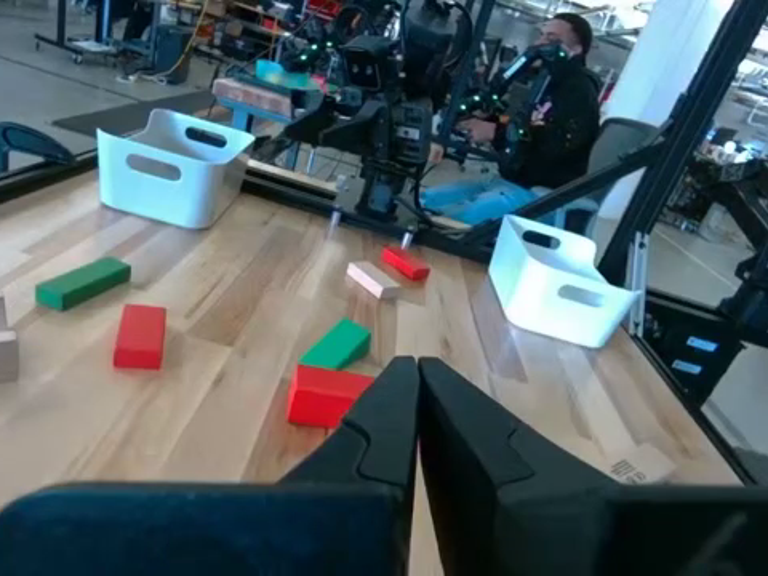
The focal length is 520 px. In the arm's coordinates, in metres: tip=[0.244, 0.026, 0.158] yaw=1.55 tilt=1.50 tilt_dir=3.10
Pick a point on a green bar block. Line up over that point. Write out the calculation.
Green bar block: at (66, 290)
Where the gripper would land: below the image
Gap right in the image ≈ -0.213 m
Gap up in the image ≈ 0.265 m
Image right, in the arm's axes = (cos(yaw), sin(yaw)) = (cos(1.55), sin(1.55)) = (0.021, 1.000)
Image up, in the arm's axes = (-sin(yaw), cos(yaw)) = (-1.000, 0.021)
Move = gap right × image right + gap up × image up = -0.213 × (0.021, 1.000) + 0.265 × (-1.000, 0.021) = (-0.269, -0.207) m
New position = tip + move = (0.244, 0.026) + (-0.269, -0.207) = (-0.025, -0.181) m
Distance to move = √((-0.269)² + (-0.207)²) = 0.339 m
Lined up already (within 0.02 m)? 0.339 ≥ 0.02, so no
